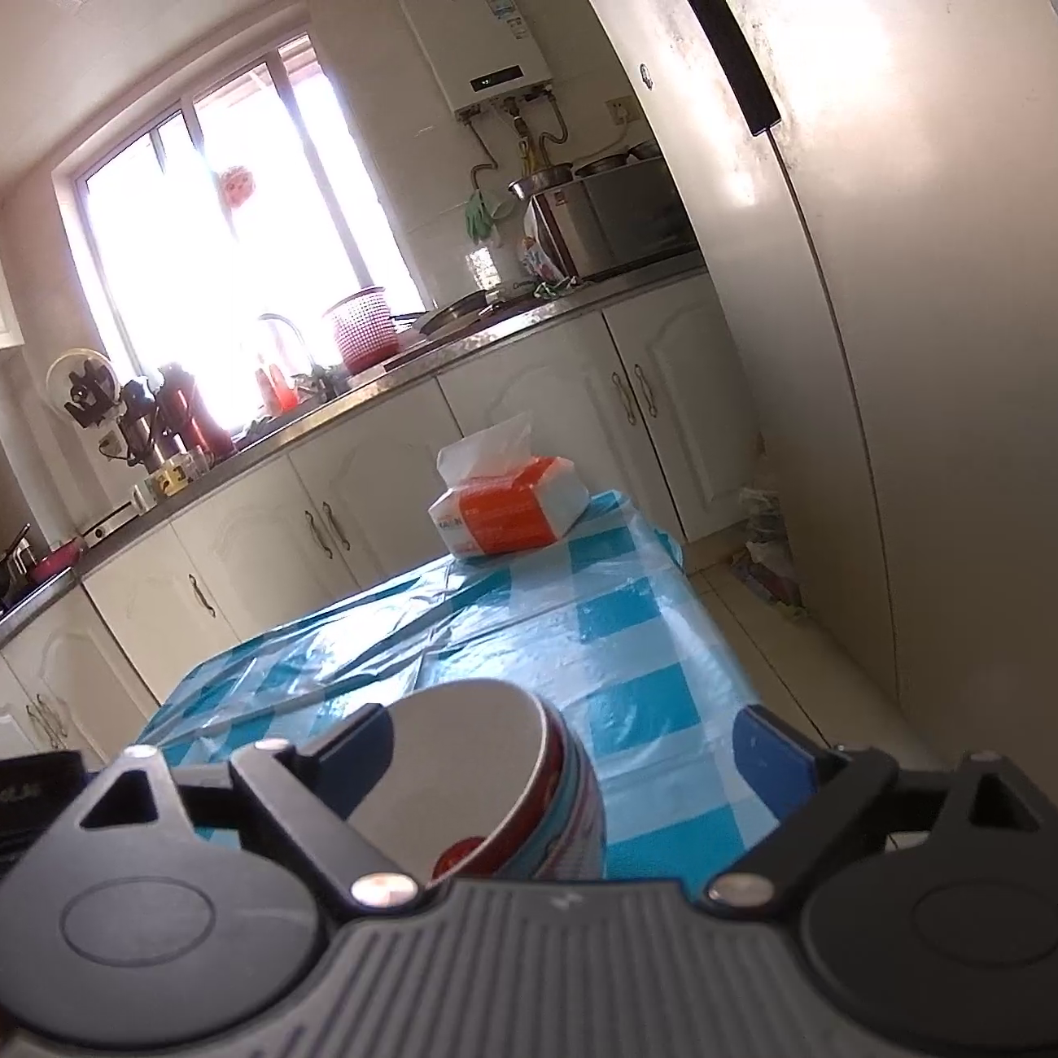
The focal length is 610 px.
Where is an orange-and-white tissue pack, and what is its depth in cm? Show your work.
Position in the image: (508, 497)
Endpoints: (436, 526), (568, 460)
Span in the image = √((568 − 436)² + (526 − 460)²) = 148 px
Real span ≈ 14.0 cm
Distance = focal length × real span / span in the image = 610 × 14.0 / 148 = 57.7 cm
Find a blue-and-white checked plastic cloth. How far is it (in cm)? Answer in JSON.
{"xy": [598, 622], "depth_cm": 38.8}
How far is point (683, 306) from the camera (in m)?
1.251
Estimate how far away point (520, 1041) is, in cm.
3.7
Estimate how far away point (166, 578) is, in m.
1.334
